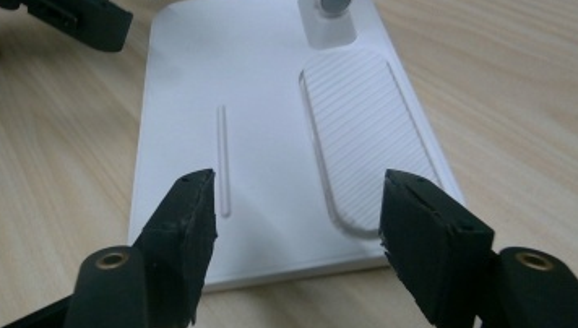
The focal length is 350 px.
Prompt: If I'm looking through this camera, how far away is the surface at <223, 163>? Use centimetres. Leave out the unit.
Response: 15.1

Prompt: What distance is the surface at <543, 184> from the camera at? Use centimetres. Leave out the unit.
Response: 14.5

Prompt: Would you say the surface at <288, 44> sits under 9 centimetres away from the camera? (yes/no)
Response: No

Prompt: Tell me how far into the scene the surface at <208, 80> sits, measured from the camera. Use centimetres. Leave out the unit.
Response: 17.8

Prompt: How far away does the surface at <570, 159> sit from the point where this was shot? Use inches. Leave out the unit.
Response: 5.9

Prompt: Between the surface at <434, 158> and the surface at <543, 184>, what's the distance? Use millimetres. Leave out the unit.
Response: 45

